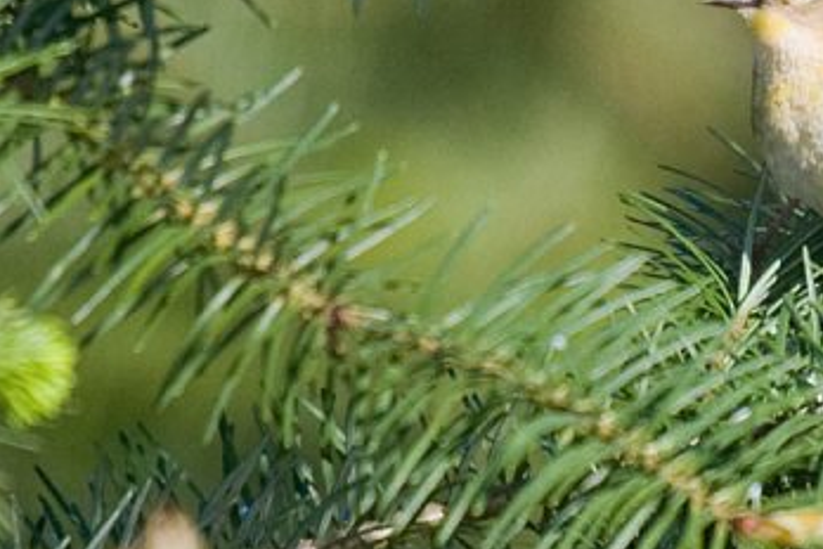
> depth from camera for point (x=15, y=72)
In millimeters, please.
Point (x=15, y=72) is at a depth of 590 millimetres.
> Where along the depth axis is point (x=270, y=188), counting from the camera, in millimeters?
The depth of point (x=270, y=188) is 584 millimetres.
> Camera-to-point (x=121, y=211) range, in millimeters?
The depth of point (x=121, y=211) is 585 millimetres.
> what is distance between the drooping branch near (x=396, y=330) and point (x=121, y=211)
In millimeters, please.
The vector from the drooping branch near (x=396, y=330) to point (x=121, y=211) has a length of 52 millimetres.
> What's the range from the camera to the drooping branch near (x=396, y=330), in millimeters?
From the lens, the drooping branch near (x=396, y=330) is about 588 millimetres away.
